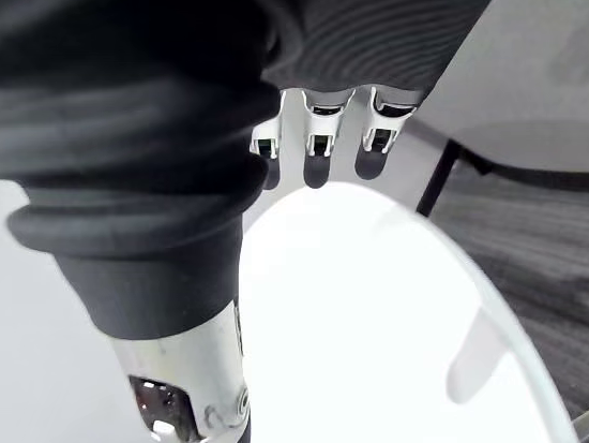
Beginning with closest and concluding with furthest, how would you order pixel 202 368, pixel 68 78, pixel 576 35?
pixel 68 78, pixel 202 368, pixel 576 35

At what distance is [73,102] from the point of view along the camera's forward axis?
1.69 inches

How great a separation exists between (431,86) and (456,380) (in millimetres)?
107

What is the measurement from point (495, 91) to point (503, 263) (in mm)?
464

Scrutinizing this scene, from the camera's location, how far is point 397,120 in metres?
0.14

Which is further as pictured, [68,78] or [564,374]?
[564,374]

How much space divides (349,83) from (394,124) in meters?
0.06

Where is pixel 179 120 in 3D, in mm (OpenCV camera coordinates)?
(-16, -14, 46)

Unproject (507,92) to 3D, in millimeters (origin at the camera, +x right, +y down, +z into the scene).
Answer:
(219, -132, 356)

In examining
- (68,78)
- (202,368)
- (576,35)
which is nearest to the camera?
(68,78)

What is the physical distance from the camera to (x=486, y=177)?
0.80 meters

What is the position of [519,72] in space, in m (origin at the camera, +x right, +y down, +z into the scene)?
(0.208, -0.137, 0.319)

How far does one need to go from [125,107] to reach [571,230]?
0.78m

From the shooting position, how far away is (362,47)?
7.7 centimetres

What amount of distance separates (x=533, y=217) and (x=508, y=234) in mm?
55

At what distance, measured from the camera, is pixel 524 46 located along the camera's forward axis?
289mm

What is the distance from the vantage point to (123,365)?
2.52 inches

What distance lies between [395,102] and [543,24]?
8.98 inches

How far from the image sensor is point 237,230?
2.58 inches

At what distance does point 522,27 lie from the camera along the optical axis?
26.9 cm

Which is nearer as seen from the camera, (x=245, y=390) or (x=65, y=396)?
(x=245, y=390)

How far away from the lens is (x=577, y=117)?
35.4 centimetres

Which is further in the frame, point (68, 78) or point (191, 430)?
point (191, 430)
